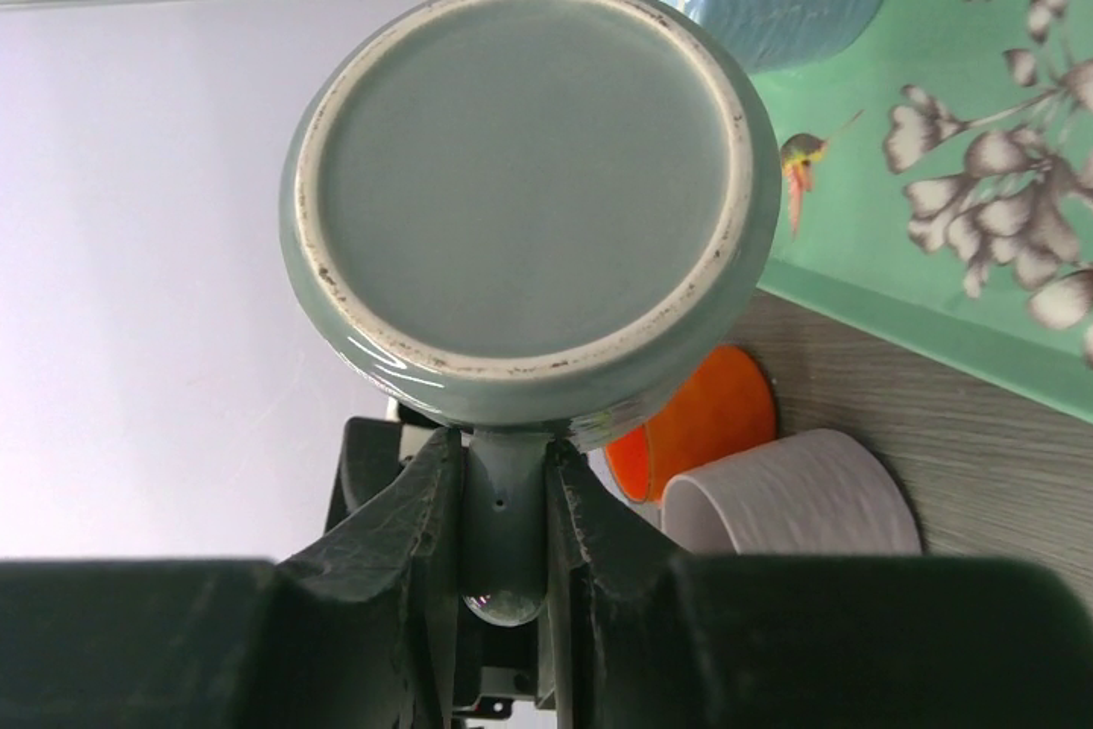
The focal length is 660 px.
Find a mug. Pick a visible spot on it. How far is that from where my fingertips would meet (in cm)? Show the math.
Where the fingertips would meet: pixel (505, 452), depth ≈ 14.9 cm
Mug: pixel (533, 186), depth ≈ 12.8 cm
Forward = object depth - fingertip depth = 12.8 - 14.9 = -2.1 cm
Right of the fingertips ≈ 0.6 cm
Down from the fingertips ≈ -5.4 cm
Distance = √(forward² + right² + down²) = √((-2.1)² + 0.6² + (-5.4)²) = 5.8 cm
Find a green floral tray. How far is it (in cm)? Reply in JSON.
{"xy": [979, 246], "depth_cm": 23.3}
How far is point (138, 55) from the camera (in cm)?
62.5
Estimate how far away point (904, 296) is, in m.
0.272
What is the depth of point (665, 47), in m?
0.132
